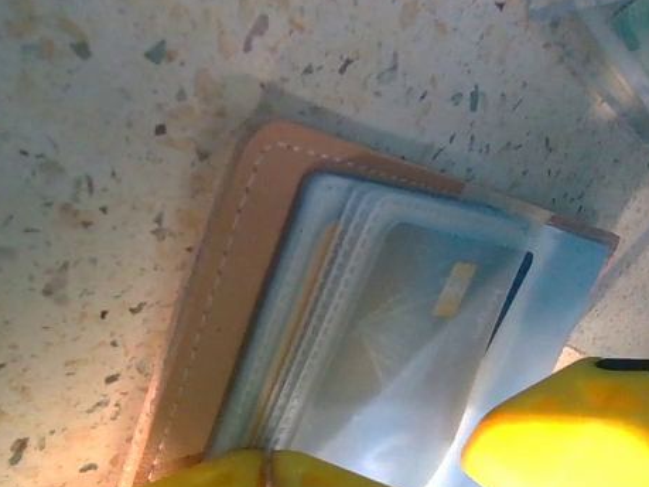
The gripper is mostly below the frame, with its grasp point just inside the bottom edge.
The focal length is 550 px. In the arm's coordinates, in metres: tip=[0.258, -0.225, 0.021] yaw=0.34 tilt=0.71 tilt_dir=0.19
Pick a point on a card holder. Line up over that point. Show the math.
Card holder: at (231, 293)
Where the gripper would land: (223, 437)
Error right in the picture: about -0.001 m
Error up in the picture: about 0.035 m
Picture right, in the arm's axes = (cos(yaw), sin(yaw)) = (cos(0.34), sin(0.34)) = (0.943, 0.333)
Picture up, in the arm's axes = (-sin(yaw), cos(yaw)) = (-0.333, 0.943)
Move = error right * picture right + error up * picture up = -0.001 * (0.943, 0.333) + 0.035 * (-0.333, 0.943) = (-0.013, 0.033) m
Goal = tip + move = (0.258, -0.225) + (-0.013, 0.033) = (0.245, -0.192) m
Length of the move = sqrt((-0.013)^2 + 0.033^2) = 0.035 m
Lined up before moving (within 0.02 m)? 0.035 >= 0.02, so no
